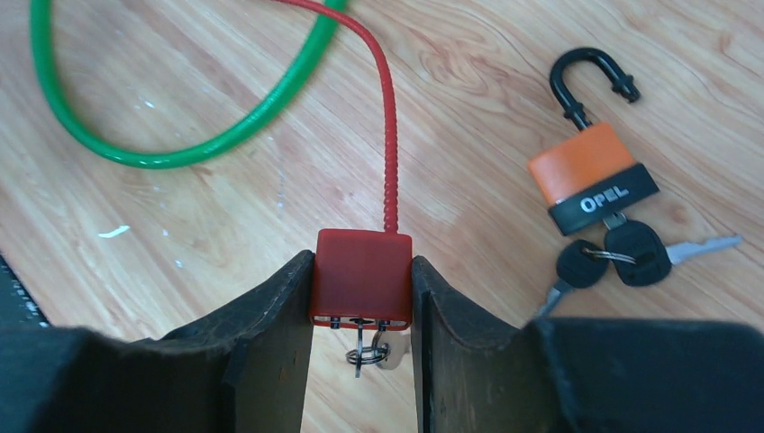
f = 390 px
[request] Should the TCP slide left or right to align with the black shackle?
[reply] Right
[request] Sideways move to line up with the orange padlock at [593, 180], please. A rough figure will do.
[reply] Right by 4 in
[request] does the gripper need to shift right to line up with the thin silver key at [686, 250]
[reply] Yep
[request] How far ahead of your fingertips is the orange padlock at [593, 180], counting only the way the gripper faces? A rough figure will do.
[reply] 2 in
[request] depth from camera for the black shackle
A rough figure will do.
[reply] 8 in
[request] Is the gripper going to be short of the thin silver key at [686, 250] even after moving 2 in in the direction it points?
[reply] Nope
